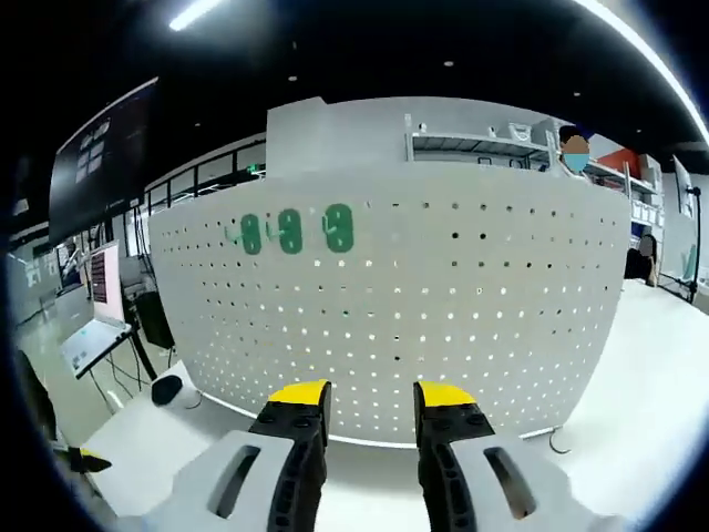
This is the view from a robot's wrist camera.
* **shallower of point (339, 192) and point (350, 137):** Point (339, 192).
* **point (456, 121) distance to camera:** 2.23 metres.
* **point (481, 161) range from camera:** 2.37 metres.
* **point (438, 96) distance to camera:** 2.18 metres.
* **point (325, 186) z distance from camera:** 0.20 metres.
